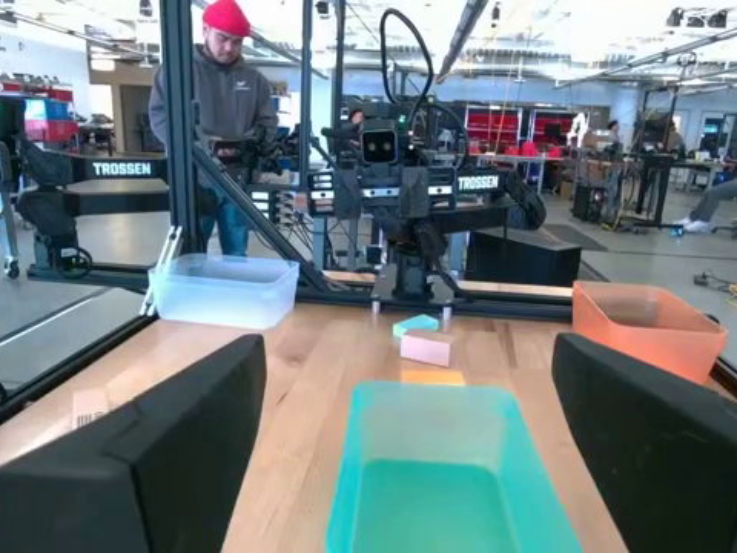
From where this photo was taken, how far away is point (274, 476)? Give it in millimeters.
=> 387 mm
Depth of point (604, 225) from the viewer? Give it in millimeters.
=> 4849 mm
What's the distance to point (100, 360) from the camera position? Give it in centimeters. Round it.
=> 56 cm
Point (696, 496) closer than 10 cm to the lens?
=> Yes
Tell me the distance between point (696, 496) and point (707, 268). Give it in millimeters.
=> 4902 mm
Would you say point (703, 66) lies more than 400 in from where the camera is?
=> No
